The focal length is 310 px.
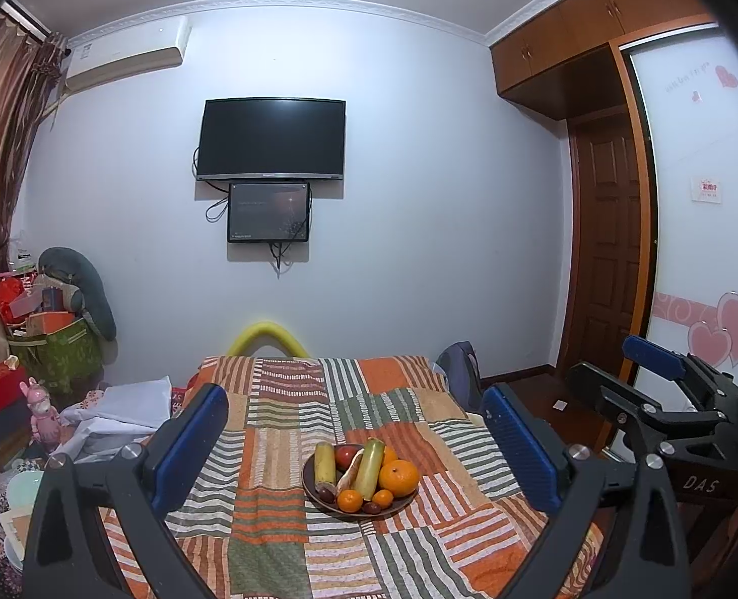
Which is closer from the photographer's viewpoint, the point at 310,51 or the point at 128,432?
the point at 128,432

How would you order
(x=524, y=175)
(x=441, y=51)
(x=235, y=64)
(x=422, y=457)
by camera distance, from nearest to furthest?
(x=422, y=457) < (x=235, y=64) < (x=441, y=51) < (x=524, y=175)

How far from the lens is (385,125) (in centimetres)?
150.1

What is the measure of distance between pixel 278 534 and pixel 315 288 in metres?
1.31

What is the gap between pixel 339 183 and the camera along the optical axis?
1500mm

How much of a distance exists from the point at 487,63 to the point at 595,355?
85.74 inches

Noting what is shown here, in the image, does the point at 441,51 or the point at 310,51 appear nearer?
the point at 310,51

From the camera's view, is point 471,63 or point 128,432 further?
point 471,63

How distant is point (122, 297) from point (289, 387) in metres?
1.24

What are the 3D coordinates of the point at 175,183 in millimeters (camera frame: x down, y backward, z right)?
(-585, -1261, -973)

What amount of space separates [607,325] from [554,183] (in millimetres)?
1094

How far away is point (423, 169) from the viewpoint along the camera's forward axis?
1606mm

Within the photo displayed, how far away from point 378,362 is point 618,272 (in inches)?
70.05

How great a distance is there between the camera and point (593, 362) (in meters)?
1.76

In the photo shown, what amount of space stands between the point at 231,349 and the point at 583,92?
2.58 meters

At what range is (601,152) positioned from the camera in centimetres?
151.0

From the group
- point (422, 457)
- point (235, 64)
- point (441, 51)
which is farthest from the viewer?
point (441, 51)

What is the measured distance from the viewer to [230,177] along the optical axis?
127.7 cm

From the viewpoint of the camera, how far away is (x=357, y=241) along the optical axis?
5.195ft

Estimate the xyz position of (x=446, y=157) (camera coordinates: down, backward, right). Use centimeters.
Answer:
(-82.4, -162.8, 45.4)

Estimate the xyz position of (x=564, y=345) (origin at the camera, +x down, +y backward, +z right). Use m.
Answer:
(0.351, -2.030, 1.511)

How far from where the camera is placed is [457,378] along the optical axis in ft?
5.31

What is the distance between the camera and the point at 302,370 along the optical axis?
0.84m
